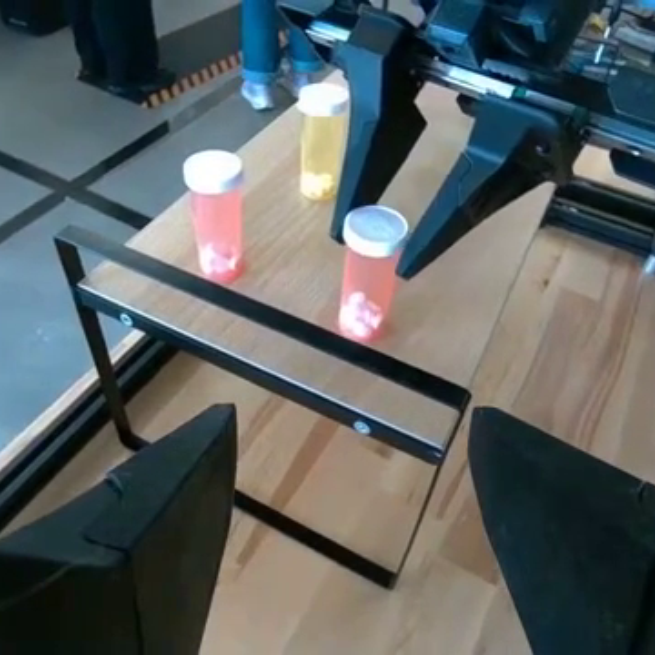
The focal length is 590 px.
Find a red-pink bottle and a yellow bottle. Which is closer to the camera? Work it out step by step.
Red-pink bottle: at (211, 166), depth ≈ 26.7 cm
Yellow bottle: at (321, 102), depth ≈ 31.9 cm
Compare the depths: 26.7 < 31.9
Closer: red-pink bottle
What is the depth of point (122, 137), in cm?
222.0
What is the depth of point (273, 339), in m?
0.28
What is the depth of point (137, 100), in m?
2.42
